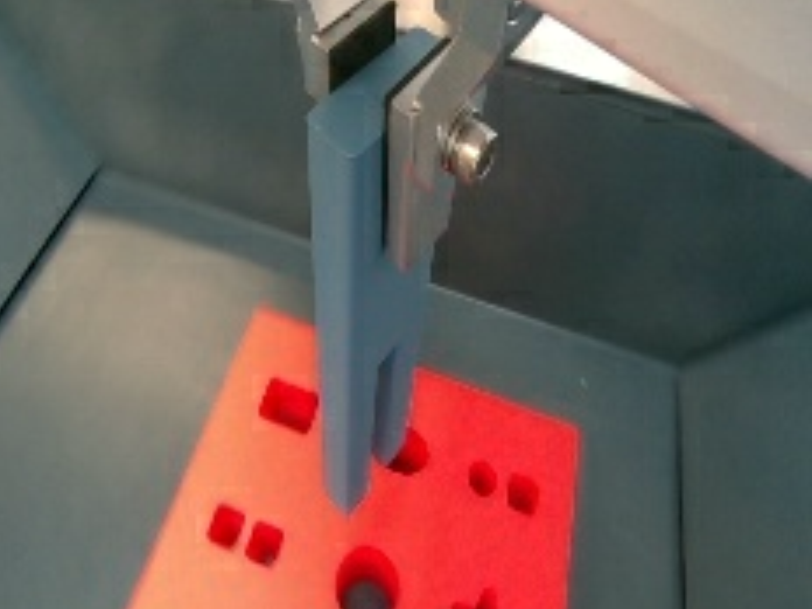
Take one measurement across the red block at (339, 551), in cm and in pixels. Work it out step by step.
True size ≈ 23.7 cm
Opposite edges: (157, 538), (569, 568)
Apparent size = √((569 - 157)² + (568 - 538)²) = 413 px
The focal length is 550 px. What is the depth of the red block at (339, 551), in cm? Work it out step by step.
Distance from the camera = focal length × true size / apparent size = 550 × 23.7 / 413 = 31.6 cm
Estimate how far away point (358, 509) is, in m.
0.324
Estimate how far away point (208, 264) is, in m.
0.473
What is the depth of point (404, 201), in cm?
12.9
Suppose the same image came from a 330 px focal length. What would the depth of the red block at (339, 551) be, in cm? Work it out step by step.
Distance from the camera = focal length × true size / apparent size = 330 × 23.7 / 413 = 18.9 cm
